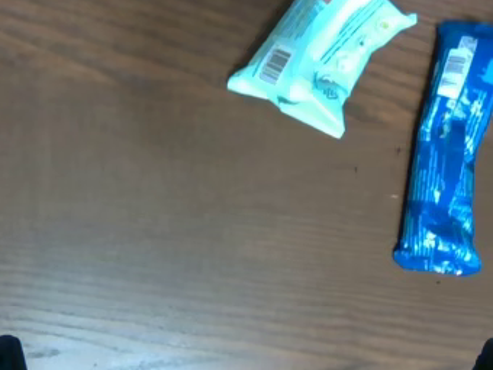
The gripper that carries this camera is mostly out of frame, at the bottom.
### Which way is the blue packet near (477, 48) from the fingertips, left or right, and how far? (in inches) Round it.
Right: 7 in.

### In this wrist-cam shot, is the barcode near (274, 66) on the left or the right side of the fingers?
Right.

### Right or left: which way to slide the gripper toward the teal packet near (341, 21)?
Right.

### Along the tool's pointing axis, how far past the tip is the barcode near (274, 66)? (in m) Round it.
0.25 m.

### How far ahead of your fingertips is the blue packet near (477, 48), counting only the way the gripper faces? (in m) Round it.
0.28 m.

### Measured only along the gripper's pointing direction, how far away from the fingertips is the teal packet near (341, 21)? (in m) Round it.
0.27 m.

